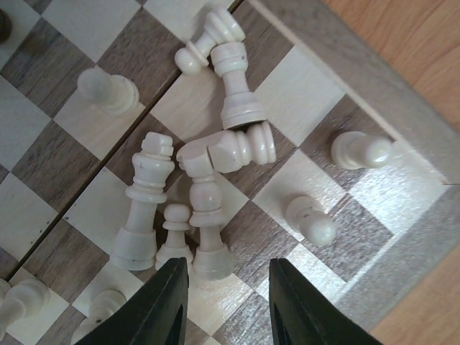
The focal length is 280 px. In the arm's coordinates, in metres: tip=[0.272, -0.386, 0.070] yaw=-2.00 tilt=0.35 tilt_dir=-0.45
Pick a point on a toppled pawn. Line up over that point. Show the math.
Toppled pawn: pixel (305, 217)
Where the gripper would land: (229, 255)
Offset right in the picture ~ 0.028 m
Offset up in the picture ~ 0.017 m
Picture right, in the arm's axes = (cos(yaw), sin(yaw)) = (cos(-2.00), sin(-2.00)) = (-0.416, -0.909)
Picture up, in the arm's axes = (-sin(yaw), cos(yaw)) = (0.909, -0.416)
Move = offset right * picture right + offset up * picture up = 0.028 * (-0.416, -0.909) + 0.017 * (0.909, -0.416) = (0.004, -0.033) m
Goal = tip + move = (0.272, -0.386) + (0.004, -0.033) = (0.276, -0.419) m
Distance to move = sqrt(0.004**2 + (-0.033)**2) = 0.033 m
Lined up to begin with (within 0.02 m)? 0.033 >= 0.02, so no
